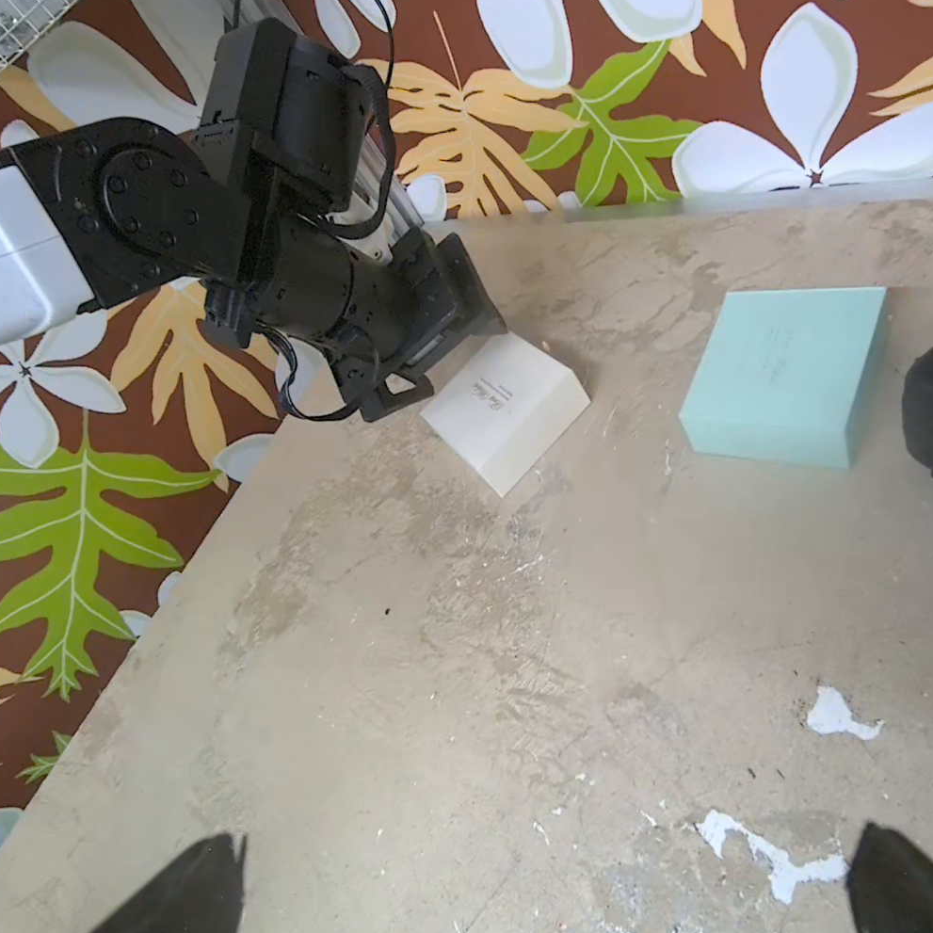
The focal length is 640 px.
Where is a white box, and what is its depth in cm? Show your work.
Location: (508, 408)
Edges: (459, 456), (552, 357)
Size in pixels = sqrt((552 - 459)^2 + (456 - 357)^2) = 136 px
Real size: about 9.3 cm
Distance from the camera = focal length * real size / size in pixels = 640 * 9.3 / 136 = 43.8 cm
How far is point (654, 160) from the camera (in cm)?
55.0
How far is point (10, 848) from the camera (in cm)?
52.3
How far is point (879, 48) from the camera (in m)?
0.40
